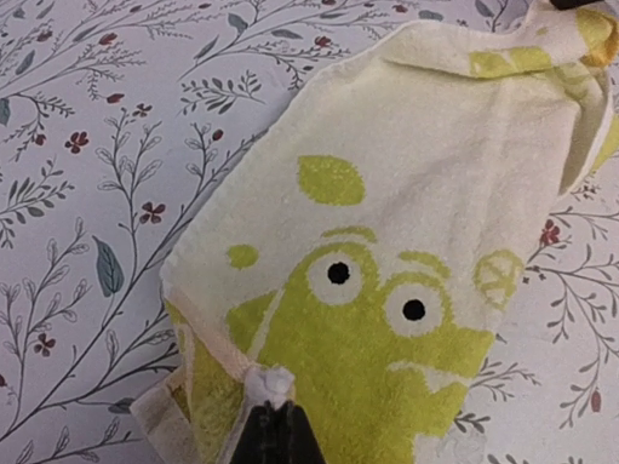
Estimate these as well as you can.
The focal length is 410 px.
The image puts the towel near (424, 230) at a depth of 182 mm.
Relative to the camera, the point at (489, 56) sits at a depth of 225 mm.
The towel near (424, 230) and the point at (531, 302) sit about 66 mm from each other.
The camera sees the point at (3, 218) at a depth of 196 mm.
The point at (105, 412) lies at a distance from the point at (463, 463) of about 155 mm.
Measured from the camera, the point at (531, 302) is 181 mm away.
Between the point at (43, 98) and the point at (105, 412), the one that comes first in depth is the point at (105, 412).
